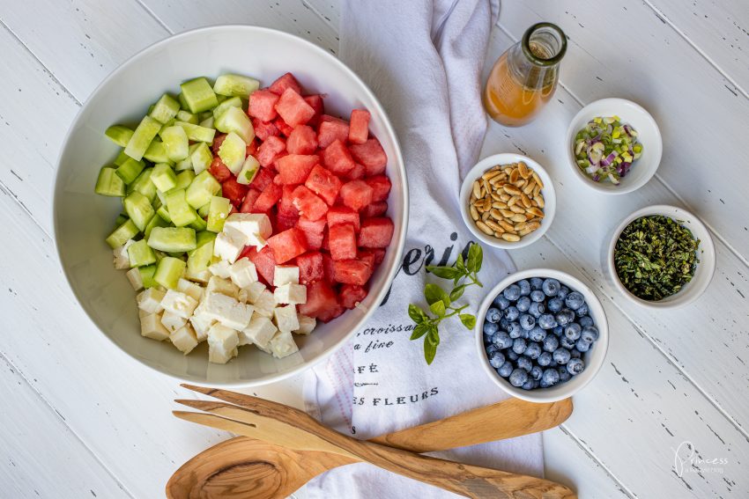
Input: How much jaw opening does the bowl of blueberries at <541, 335> require?
[a] 11 centimetres
[b] 6 centimetres
[c] 3 centimetres
Output: [a]
Input: Tell me the actual length of the green herb sprig.
[a] 10 centimetres
[b] 19 centimetres
Output: [a]
Input: is the glass bottle thinner than 8.8 centimetres across
[a] Yes
[b] No
Output: [a]
Input: What's the minimum gripper opening that fits around the small white bowl at <589, 356>?
[a] 11 centimetres
[b] 23 centimetres
Output: [a]
Input: please estimate depth for the bowl of chopped herbs at <662, 257>
[a] 124 centimetres
[b] 69 centimetres
Output: [b]
Input: How far does the camera sit from the small white bowl at <589, 356>?
[a] 193 centimetres
[b] 322 centimetres
[c] 69 centimetres
[d] 115 centimetres
Output: [c]
